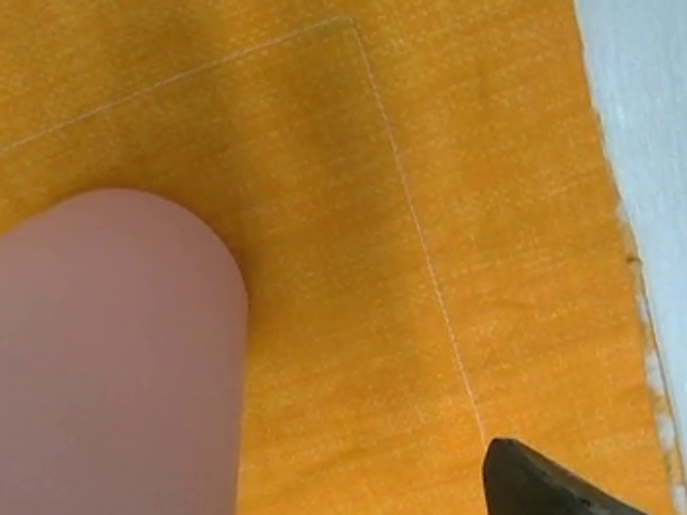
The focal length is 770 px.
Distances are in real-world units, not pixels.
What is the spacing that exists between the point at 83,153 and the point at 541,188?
11.1 cm

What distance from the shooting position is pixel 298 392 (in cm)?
20.4

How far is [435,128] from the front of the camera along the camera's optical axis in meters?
0.187

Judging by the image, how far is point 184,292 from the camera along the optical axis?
14.9 cm

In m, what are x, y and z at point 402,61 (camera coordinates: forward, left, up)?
(0.183, -0.013, 0.044)

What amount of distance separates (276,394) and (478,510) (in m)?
0.068

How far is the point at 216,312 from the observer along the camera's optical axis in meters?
0.158

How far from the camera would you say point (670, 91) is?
189 millimetres

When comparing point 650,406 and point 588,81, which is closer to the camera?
point 588,81

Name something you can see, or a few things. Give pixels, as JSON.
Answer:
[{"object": "pink cup", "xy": [20, 441]}]

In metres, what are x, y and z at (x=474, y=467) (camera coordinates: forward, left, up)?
(0.211, -0.036, -0.058)

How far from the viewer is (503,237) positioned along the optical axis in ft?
0.639

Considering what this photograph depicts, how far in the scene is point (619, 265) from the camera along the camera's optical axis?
0.197 m

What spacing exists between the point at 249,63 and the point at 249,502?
0.387ft

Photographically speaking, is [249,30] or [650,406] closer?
[249,30]

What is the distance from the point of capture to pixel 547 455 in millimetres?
211
